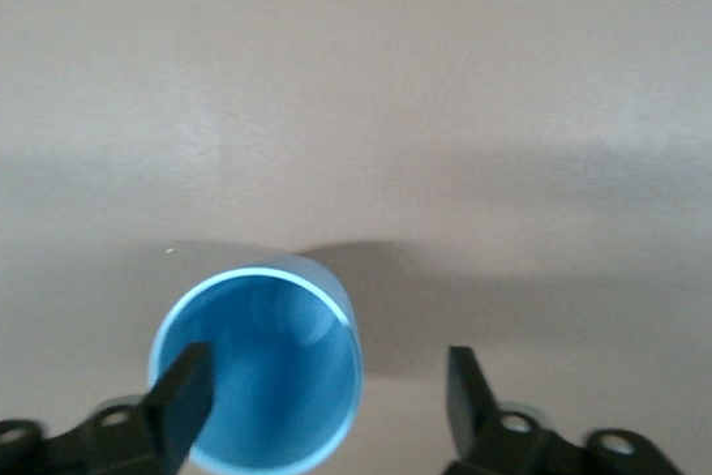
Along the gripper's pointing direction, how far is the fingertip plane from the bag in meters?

I can't tell, because I don't see any bag.

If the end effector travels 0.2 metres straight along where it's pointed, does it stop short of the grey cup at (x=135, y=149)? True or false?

I'd need a view that shows the grey cup, and this one doesn't.

